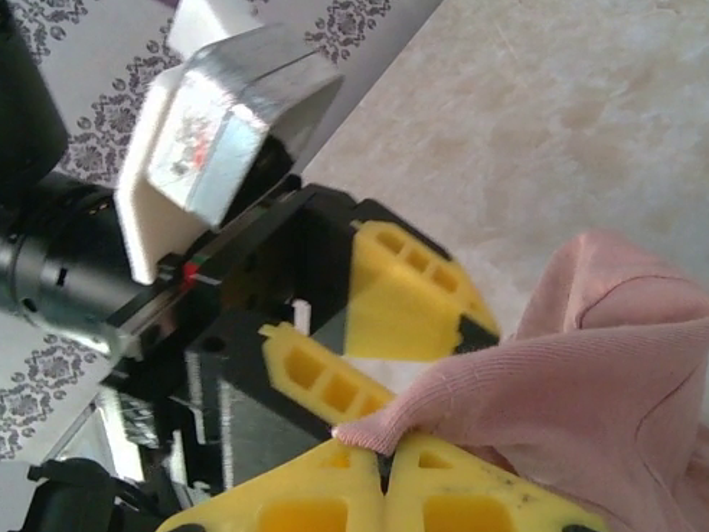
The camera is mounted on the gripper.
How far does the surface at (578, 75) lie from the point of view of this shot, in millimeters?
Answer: about 532 millimeters
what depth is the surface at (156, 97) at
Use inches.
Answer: about 5 inches
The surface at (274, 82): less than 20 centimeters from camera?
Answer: yes
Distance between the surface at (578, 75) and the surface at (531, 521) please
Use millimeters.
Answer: about 551 millimeters
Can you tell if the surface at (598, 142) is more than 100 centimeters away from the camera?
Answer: no
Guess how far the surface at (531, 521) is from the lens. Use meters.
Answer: about 0.06 meters
